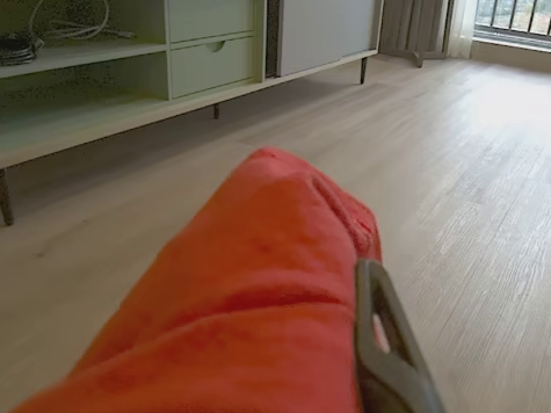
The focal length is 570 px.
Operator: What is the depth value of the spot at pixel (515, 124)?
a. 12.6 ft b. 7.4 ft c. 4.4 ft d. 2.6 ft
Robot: b
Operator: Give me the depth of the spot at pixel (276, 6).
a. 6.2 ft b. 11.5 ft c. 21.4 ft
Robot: a
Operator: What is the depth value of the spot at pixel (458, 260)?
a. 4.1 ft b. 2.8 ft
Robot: a
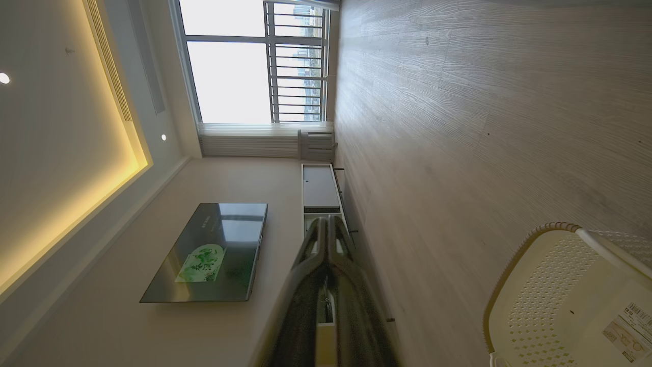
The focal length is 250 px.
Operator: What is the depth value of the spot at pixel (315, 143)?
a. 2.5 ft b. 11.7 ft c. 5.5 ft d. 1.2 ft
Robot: b
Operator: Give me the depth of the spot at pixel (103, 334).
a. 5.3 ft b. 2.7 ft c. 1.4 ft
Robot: a
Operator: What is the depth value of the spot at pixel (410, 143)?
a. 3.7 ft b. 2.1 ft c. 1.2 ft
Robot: a
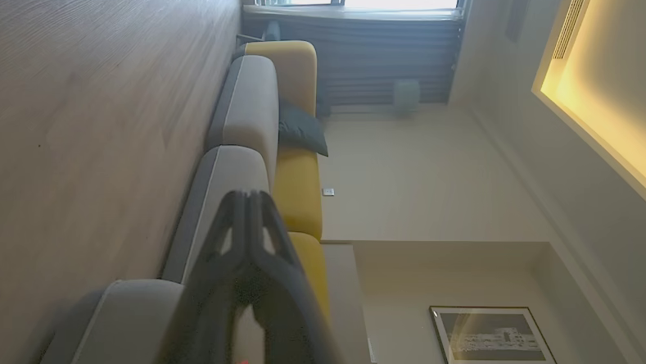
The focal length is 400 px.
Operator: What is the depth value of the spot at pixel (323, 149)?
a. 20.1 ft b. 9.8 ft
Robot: b
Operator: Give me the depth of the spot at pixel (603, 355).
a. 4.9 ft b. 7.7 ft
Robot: b
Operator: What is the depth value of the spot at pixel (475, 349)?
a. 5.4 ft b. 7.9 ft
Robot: b
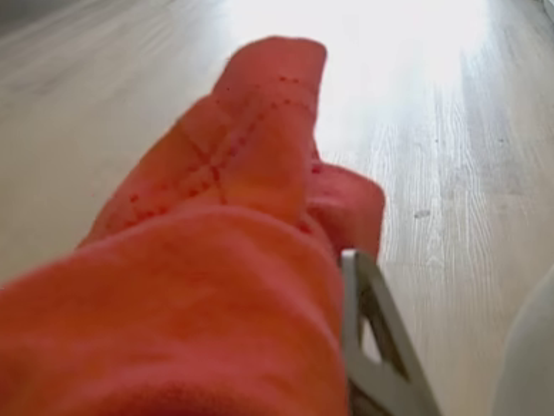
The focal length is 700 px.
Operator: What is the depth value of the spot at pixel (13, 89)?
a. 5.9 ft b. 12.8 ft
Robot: a
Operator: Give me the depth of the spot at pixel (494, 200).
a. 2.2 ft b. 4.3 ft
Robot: b
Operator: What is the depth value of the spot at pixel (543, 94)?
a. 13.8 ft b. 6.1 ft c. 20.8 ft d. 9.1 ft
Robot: b
